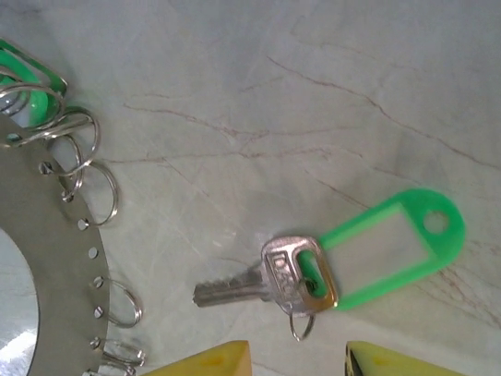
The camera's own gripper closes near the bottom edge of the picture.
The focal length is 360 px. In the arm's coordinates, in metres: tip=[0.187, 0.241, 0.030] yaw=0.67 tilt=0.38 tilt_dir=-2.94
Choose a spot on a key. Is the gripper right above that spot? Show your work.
Key: pixel (277, 277)
Spot straight below the gripper: (319, 318)
Error right in the image ≈ -0.013 m
Error up in the image ≈ 0.012 m
Image right, in the arm's axes = (cos(yaw), sin(yaw)) = (cos(0.67), sin(0.67)) = (0.784, 0.621)
Image up, in the arm's axes = (-sin(yaw), cos(yaw)) = (-0.621, 0.784)
Move = error right × image right + error up × image up = -0.013 × (0.784, 0.621) + 0.012 × (-0.621, 0.784) = (-0.018, 0.001) m
Goal = tip + move = (0.187, 0.241) + (-0.018, 0.001) = (0.169, 0.242) m
Length of the move = √((-0.018)² + 0.001²) = 0.018 m
Lined up (within 0.02 m)? 0.018 < 0.02, so yes
